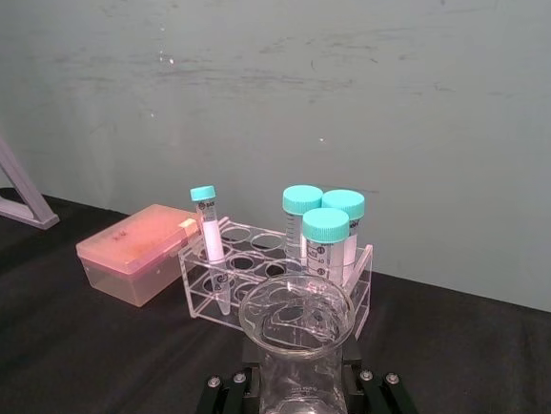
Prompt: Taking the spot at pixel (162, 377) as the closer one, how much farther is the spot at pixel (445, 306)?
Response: 50 mm

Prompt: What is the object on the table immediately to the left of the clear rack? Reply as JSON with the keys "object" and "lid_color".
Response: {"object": "plastic box", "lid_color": "pink"}

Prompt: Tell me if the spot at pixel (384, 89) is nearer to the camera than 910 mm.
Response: yes

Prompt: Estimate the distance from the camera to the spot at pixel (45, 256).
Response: 474 mm

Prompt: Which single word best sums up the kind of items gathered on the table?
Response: Labware

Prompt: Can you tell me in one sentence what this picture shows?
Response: A gripper holds a clear glass vessel in front of a clear rack of tubes with turquoise caps, with a pink-lidded plastic box beside it on a black surface against a grey wall.

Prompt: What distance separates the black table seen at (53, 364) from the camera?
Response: 315 mm

